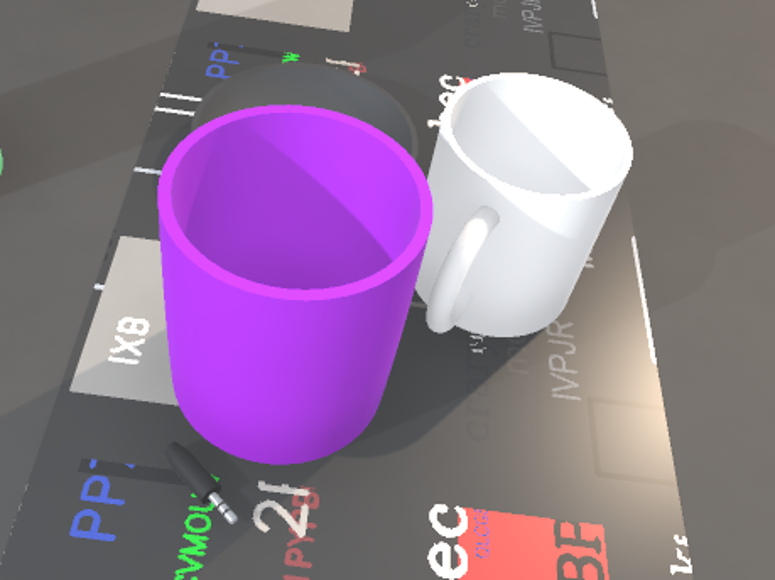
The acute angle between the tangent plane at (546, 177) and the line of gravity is 0 degrees.
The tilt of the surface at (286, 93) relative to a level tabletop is 38 degrees.
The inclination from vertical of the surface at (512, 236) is 0 degrees.
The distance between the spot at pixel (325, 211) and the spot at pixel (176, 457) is 11 centimeters.
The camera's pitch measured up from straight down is 41 degrees.
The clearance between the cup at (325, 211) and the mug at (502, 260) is 1 centimeter.
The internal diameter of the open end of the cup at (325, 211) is 8 centimeters.
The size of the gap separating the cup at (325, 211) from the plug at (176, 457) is 1 centimeter.
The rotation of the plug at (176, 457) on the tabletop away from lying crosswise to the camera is 46 degrees.
